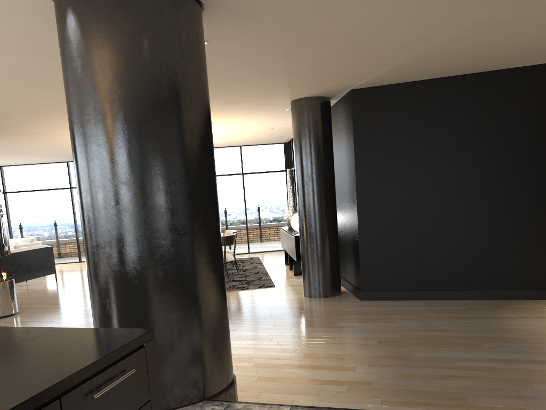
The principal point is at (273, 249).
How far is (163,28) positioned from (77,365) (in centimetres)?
215

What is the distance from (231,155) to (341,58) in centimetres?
752

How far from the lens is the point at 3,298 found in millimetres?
6787

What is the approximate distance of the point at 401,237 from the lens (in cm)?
603

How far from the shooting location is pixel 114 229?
275cm

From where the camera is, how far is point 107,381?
140 centimetres

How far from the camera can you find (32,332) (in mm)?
1727

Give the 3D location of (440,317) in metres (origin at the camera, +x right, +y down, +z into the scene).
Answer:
(1.86, 0.75, 5.23)

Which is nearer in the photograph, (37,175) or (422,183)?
(422,183)

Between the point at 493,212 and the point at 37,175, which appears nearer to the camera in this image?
the point at 493,212

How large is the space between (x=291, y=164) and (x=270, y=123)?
3.35m

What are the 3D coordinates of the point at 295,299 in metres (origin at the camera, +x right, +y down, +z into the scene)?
(0.32, 0.69, 6.64)

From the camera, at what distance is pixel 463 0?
3271mm

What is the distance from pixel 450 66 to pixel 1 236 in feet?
20.7

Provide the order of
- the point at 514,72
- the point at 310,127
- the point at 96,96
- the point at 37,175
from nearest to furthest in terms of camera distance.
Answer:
the point at 96,96, the point at 514,72, the point at 310,127, the point at 37,175

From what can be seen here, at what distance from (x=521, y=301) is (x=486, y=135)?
2.02 m

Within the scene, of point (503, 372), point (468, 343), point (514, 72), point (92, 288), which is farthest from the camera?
point (514, 72)

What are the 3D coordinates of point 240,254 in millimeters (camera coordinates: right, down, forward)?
(-845, 109, 12126)

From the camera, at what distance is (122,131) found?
8.84 feet

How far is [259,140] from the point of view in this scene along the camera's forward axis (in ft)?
35.7

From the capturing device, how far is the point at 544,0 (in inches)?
134

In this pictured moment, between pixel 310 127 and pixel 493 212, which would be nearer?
pixel 493 212

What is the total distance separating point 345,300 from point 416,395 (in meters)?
3.02
